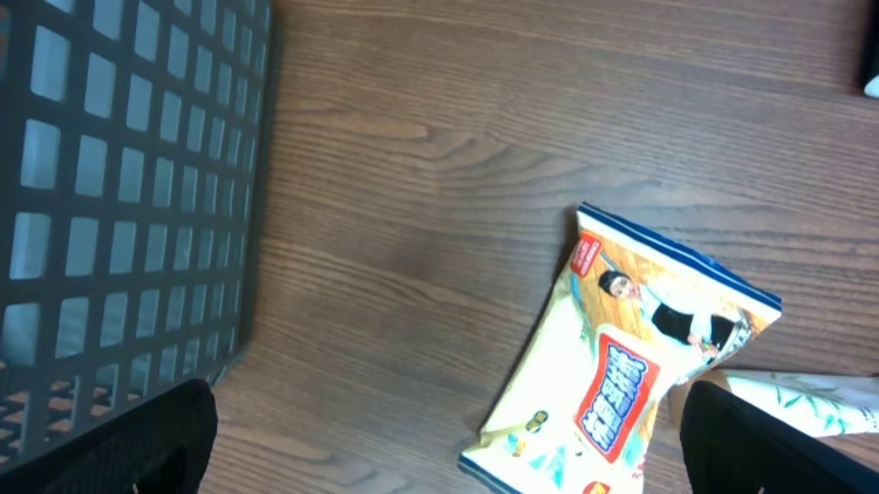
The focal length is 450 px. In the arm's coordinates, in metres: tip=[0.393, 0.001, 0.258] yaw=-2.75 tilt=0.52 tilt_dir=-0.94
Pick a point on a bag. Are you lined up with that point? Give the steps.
Bag: at (651, 314)
Spot straight below the gripper: (483, 304)
Offset right in the image ~ 0.109 m
Offset up in the image ~ 0.002 m
Image right, in the arm's axes = (cos(yaw), sin(yaw)) = (cos(-2.75), sin(-2.75)) = (-0.924, -0.382)
Image up, in the arm's axes = (-sin(yaw), cos(yaw)) = (0.382, -0.924)
Move = offset right * image right + offset up * image up = 0.109 * (-0.924, -0.382) + 0.002 * (0.382, -0.924) = (-0.100, -0.043) m
Goal = tip + move = (0.393, 0.001) + (-0.100, -0.043) = (0.293, -0.042) m
Length of the move = sqrt((-0.100)**2 + (-0.043)**2) = 0.109 m
Lined up (within 0.02 m)? 0.109 >= 0.02, so no
